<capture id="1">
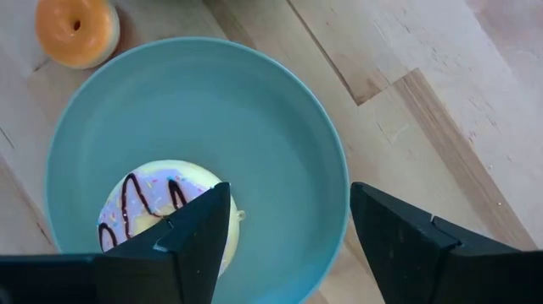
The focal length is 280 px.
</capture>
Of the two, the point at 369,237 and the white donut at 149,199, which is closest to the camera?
point at 369,237

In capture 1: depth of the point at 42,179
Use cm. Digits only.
19.2

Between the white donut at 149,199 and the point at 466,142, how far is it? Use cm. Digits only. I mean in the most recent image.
19.3

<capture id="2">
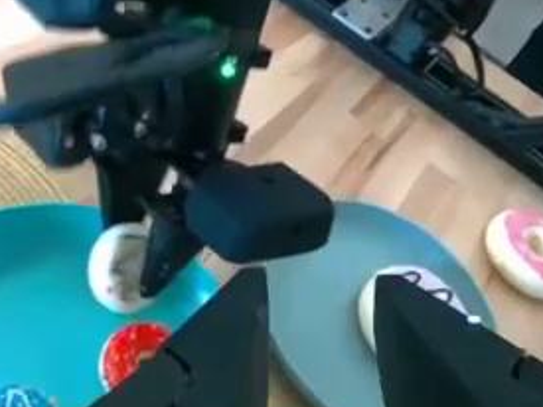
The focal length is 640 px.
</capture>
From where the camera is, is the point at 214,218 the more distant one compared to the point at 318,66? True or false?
False.

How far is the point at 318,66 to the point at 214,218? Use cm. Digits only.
39.4

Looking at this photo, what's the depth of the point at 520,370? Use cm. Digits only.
7.2

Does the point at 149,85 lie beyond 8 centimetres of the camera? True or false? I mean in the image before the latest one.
True.

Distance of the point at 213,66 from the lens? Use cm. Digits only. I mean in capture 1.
17.1

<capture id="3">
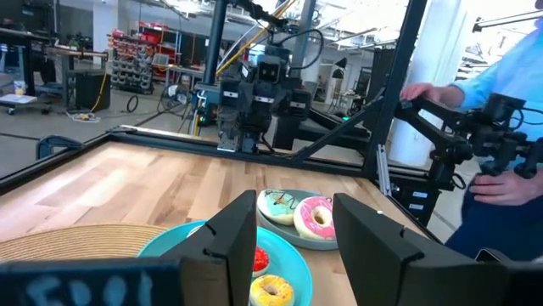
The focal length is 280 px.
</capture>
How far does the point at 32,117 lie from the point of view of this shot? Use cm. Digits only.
266.8

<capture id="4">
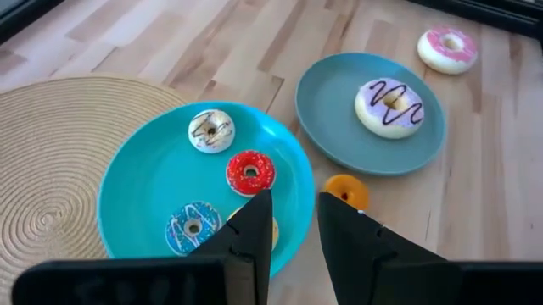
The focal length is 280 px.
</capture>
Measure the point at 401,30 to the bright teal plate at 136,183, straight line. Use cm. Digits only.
45.3

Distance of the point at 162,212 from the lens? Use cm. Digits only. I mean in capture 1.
15.7

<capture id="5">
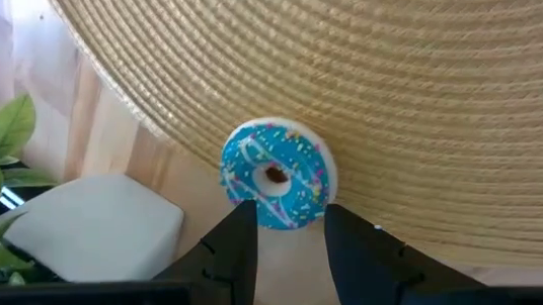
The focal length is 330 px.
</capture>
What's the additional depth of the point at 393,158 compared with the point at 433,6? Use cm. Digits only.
2.5

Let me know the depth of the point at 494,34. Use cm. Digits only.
10.0

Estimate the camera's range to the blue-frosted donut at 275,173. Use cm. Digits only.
12.9

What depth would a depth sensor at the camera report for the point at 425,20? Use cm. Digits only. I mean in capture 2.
63.8

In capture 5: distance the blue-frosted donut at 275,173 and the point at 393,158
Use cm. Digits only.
4.6

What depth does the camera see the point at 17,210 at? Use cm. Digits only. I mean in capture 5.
13.8

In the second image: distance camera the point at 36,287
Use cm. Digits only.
35.8

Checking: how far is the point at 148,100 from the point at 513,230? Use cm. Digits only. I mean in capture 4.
43.9

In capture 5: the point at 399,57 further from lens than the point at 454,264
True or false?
False.

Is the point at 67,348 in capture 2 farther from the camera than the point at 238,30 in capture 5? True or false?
True.

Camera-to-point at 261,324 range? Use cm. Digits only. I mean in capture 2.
8.7

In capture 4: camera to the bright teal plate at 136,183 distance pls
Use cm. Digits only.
27.0

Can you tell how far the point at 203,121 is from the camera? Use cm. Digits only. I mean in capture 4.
29.4

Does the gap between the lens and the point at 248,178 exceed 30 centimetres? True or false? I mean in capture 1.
False.

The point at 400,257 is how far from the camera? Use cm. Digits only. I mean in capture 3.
6.2

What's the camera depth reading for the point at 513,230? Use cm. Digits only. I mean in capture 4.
29.3

